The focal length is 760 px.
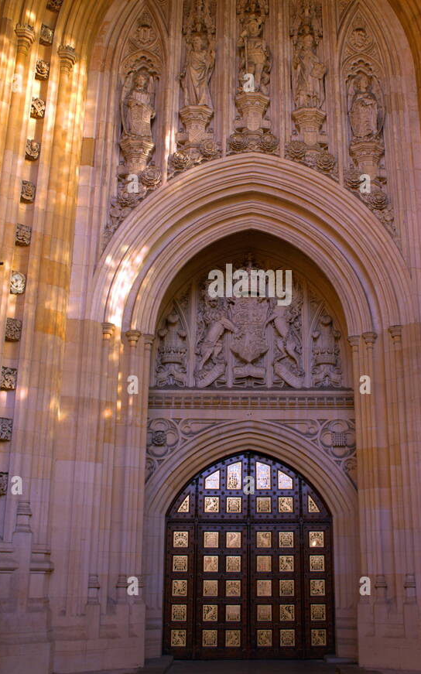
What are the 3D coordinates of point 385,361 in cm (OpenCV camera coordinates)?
(314, 44, 1347)

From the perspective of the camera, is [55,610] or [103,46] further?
[103,46]

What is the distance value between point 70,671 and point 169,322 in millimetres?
6734

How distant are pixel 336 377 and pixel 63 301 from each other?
18.1 feet

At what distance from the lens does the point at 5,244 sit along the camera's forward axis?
12513mm

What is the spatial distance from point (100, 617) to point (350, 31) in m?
12.5

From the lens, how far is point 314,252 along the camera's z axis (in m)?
14.5

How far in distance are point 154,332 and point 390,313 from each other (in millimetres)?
4318

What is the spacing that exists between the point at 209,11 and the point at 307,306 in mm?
6768

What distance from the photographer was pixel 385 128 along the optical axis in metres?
15.0

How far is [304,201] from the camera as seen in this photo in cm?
1458

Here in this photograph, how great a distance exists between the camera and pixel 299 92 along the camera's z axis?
15.5 meters

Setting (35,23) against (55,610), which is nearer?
(55,610)

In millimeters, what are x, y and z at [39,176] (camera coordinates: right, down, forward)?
(-2960, -2804, 13343)

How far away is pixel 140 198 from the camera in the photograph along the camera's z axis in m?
14.5

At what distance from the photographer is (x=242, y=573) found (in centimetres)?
1416

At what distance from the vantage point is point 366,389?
13520 mm

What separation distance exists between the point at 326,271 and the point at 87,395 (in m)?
5.04

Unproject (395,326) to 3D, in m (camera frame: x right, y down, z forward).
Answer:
(3.31, -0.18, 13.41)

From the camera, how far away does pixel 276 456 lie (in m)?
14.6

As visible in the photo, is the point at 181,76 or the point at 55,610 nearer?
the point at 55,610
